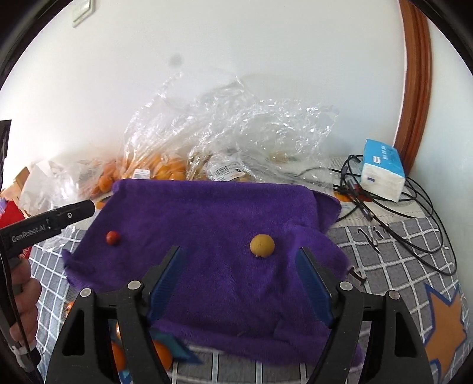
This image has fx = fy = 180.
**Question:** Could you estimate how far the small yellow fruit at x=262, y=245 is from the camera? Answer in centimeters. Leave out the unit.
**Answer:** 20.0

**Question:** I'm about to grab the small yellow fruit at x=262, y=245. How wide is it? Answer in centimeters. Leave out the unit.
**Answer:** 2.9

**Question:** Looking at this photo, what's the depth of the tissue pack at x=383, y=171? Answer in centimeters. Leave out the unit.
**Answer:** 24.1

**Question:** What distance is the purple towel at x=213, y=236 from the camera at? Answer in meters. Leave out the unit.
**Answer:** 0.238

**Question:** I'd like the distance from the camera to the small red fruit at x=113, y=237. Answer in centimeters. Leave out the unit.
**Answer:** 22.4

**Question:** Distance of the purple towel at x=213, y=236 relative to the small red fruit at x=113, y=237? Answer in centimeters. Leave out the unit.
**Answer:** 15.7

